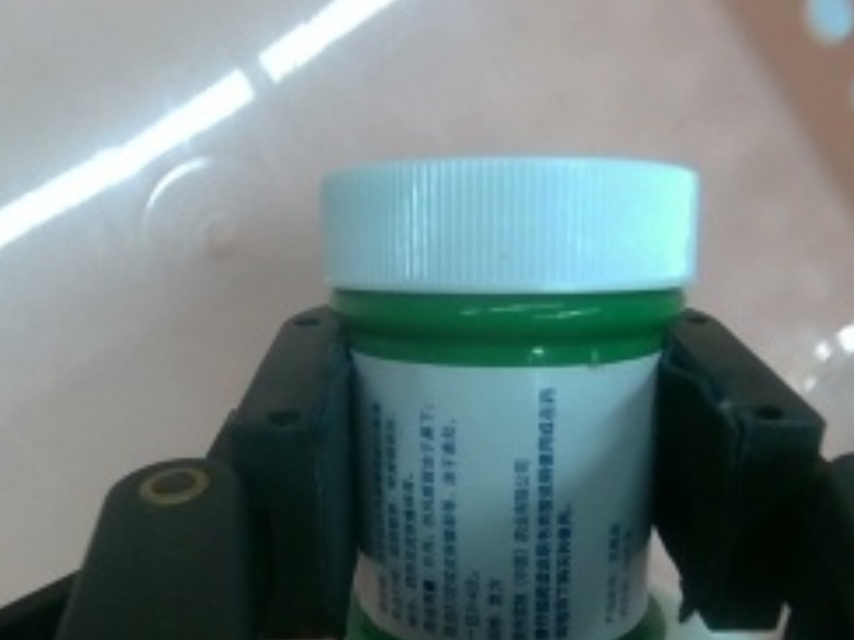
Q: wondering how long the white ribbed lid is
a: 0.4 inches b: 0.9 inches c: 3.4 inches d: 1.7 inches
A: d
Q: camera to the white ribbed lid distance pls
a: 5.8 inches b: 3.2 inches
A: b
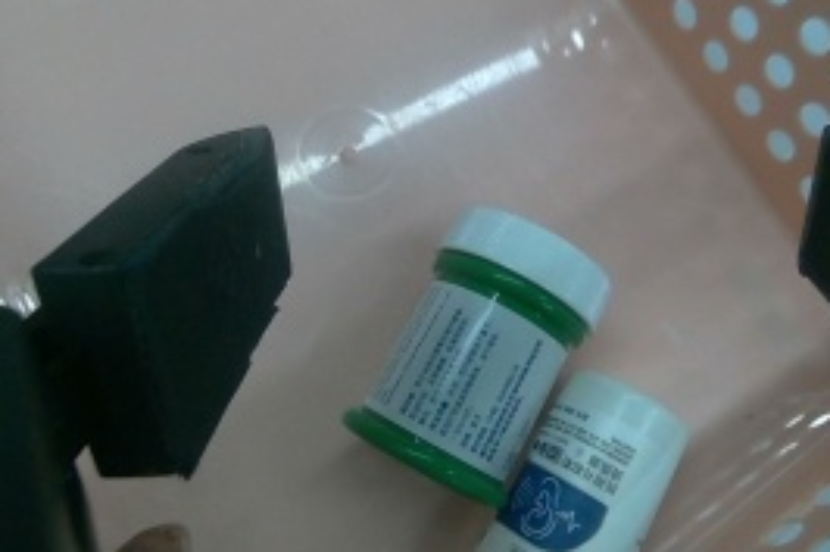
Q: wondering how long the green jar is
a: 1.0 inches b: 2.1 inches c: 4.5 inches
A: b
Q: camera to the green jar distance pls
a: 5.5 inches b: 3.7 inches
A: a
